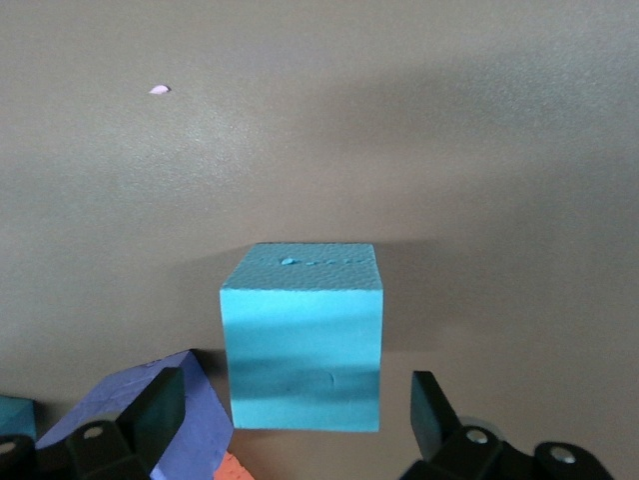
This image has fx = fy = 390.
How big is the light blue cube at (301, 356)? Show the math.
True span ~ 8.2 cm
Opposite edges: (301, 243), (301, 429)
Span in pixels = 429 - 243 = 186 px
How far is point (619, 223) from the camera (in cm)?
18.4
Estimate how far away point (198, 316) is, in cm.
21.0
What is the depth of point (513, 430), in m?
0.219
